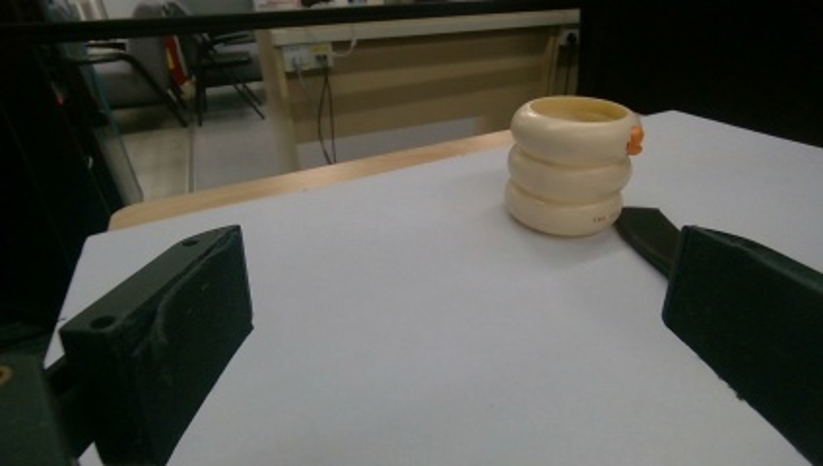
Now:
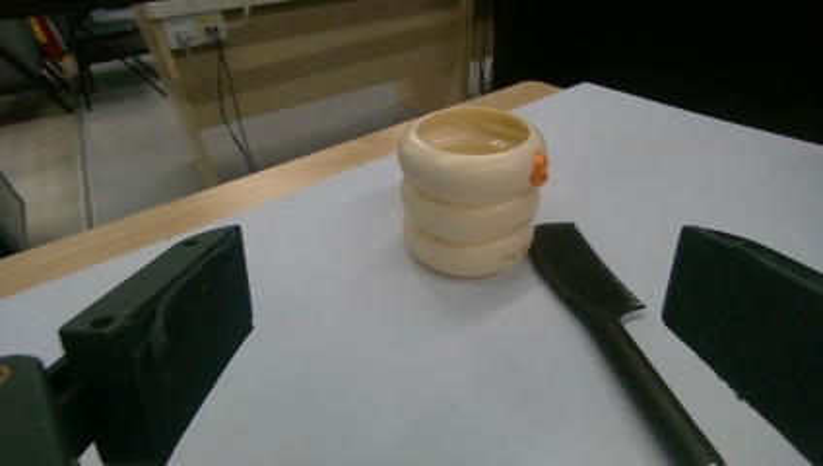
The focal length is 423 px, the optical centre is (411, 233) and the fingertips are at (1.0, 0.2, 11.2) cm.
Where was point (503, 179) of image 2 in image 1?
[604, 144]
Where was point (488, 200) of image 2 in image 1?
[588, 163]
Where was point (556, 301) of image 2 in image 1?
[641, 261]
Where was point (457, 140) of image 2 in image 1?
[564, 115]
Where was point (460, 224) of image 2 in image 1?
[562, 183]
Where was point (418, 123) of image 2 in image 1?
[530, 103]
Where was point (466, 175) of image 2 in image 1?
[573, 138]
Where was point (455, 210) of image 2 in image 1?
[557, 171]
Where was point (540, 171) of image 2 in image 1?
[635, 142]
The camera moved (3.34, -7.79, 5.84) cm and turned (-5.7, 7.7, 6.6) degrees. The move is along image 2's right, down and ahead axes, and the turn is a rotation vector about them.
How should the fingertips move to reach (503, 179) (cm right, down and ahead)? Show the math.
Match in image 1: (604, 144)
Lens distortion: small
Corrected for the turn = (604, 144) rotated by (5.7, -7.7, -6.6) degrees = (530, 86)
Shift in y = 86 - 179 = -93 px
Pixels from centre = 86 - 233 = -147 px
Depth = (focal length * move down - pixels from centre * move ahead) / shift = (423 * (-7.79) - (-147) * 5.84) / (-93) = (-3295.17 - (-858.48)) / (-93) = -2436.69 / (-93) = 26.2 cm
Right of the camera = (x - centre x) * depth / focal length = (503 - 411) * 26.2 / 423 = 5.7 cm
Down from the camera = (y - centre y) * depth / focal length = (179 - 233) * 26.2 / 423 = -3.3 cm
Offset = (right, down, depth) - fingertips = (5.7, -3.3, 26.2) - (1.0, 0.2, 11.2) = (4.7, -3.5, 15.0) cm
Between the fingers? no
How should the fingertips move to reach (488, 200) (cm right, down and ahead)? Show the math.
Match in image 1: (588, 163)
Lens distortion: small
Corrected for the turn = (588, 163) rotated by (5.7, -7.7, -6.6) degrees = (517, 107)
Shift in y = 107 - 200 = -93 px
Pixels from centre = 107 - 233 = -126 px
Depth = (focal length * move down - pixels from centre * move ahead) / shift = (423 * (-7.79) - (-126) * 5.84) / (-93) = (-3295.17 - (-735.84)) / (-93) = -2559.33 / (-93) = 27.5 cm
Right of the camera = (x - centre x) * depth / focal length = (488 - 411) * 27.5 / 423 = 5.0 cm
Down from the camera = (y - centre y) * depth / focal length = (200 - 233) * 27.5 / 423 = -2.1 cm
Offset = (right, down, depth) - fingertips = (5.0, -2.1, 27.5) - (1.0, 0.2, 11.2) = (4.0, -2.3, 16.3) cm
Between the fingers? no
